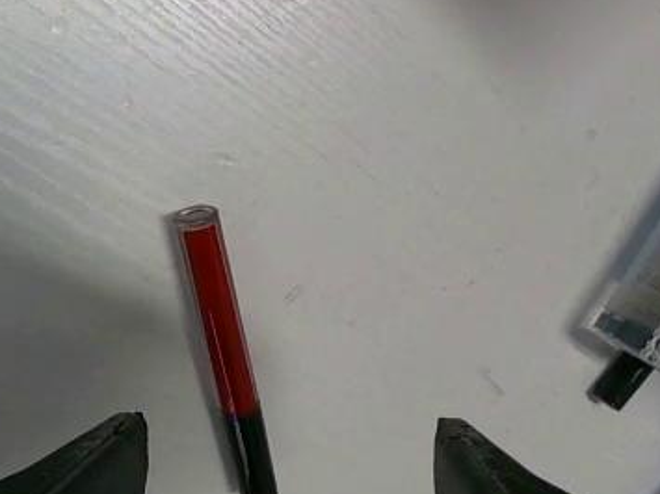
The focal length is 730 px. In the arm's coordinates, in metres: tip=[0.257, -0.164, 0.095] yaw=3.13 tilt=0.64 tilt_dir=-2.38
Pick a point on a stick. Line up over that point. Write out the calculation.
Stick: at (222, 353)
Going straight down, the gripper lands at: (166, 300)
Offset right in the picture ≈ 0.013 m
Offset up in the picture ≈ -0.017 m
Picture right, in the arm's axes = (cos(yaw), sin(yaw)) = (cos(3.13), sin(3.13)) = (-1.000, 0.012)
Picture up, in the arm's axes = (-sin(yaw), cos(yaw)) = (-0.012, -1.000)
Move = offset right × picture right + offset up × picture up = 0.013 × (-1.000, 0.012) + (-0.017) × (-0.012, -1.000) = (-0.013, 0.017) m
Target = tip + move = (0.257, -0.164) + (-0.013, 0.017) = (0.244, -0.147) m
Length of the move = √((-0.013)² + 0.017²) = 0.021 m
Lined up already (within 0.02 m)? 0.021 ≥ 0.02, so no
